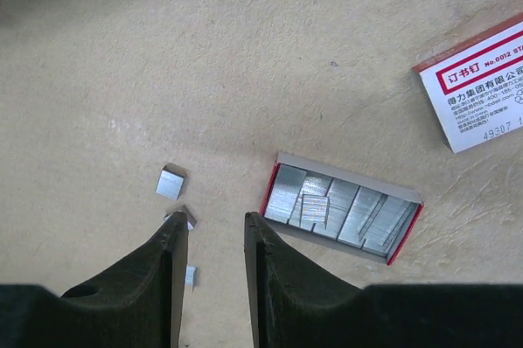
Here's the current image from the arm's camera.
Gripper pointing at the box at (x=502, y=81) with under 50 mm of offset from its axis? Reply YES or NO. NO
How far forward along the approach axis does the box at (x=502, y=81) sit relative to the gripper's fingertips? about 33 mm
